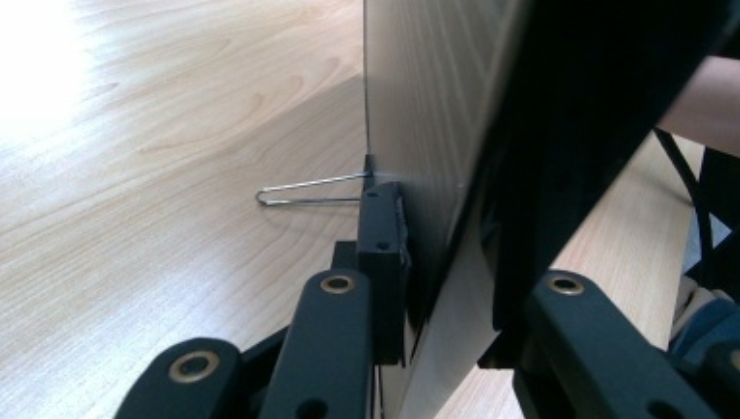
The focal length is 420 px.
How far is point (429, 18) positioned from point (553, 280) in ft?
0.174

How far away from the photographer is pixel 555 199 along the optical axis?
0.158ft

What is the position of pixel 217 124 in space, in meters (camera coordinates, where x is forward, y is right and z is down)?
(0.293, -0.105, -0.059)

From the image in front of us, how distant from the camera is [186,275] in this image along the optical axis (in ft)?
0.745

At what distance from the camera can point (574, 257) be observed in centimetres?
32.7

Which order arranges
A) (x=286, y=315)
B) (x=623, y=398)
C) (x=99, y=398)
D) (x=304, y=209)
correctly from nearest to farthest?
(x=623, y=398) < (x=99, y=398) < (x=286, y=315) < (x=304, y=209)

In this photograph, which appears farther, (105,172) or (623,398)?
(105,172)

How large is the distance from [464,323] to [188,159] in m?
0.243

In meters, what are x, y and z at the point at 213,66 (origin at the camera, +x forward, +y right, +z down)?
(0.324, -0.119, -0.109)

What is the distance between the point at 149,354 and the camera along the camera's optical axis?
0.200 m

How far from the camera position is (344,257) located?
97 mm

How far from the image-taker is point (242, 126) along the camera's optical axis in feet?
0.980

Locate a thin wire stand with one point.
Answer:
[310,188]

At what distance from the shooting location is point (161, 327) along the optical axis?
0.683 ft

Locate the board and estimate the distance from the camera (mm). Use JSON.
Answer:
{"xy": [427, 107], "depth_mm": 76}

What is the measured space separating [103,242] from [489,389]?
0.230 metres

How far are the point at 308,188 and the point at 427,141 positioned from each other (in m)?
0.214

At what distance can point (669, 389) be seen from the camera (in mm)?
51

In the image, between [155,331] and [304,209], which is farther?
[304,209]
